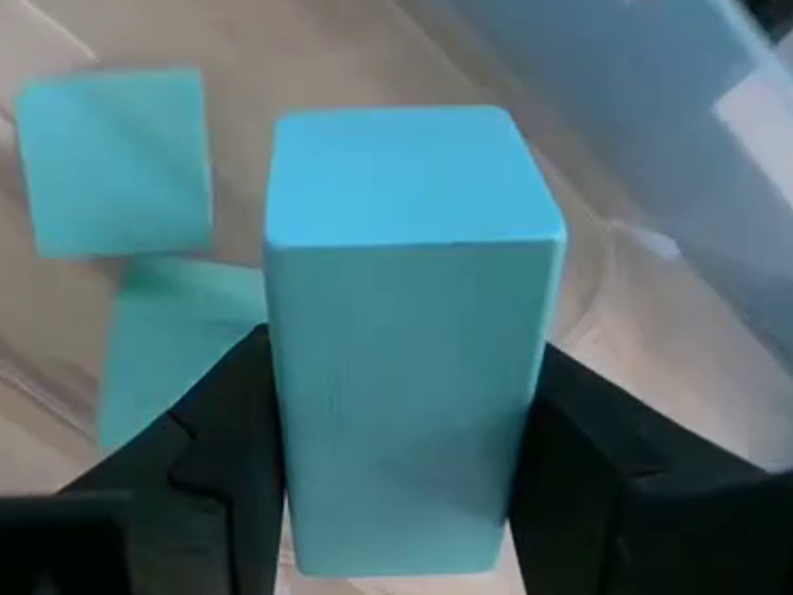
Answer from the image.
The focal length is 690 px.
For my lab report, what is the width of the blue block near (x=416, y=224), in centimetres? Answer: roughly 2.9 centimetres
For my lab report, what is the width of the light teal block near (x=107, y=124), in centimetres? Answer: roughly 3.0 centimetres
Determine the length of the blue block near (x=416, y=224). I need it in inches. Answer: I'd guess 2.6 inches.
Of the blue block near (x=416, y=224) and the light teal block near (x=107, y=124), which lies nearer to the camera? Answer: The blue block is the nearer one.
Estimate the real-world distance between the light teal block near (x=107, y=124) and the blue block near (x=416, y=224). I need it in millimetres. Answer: About 65 millimetres apart.
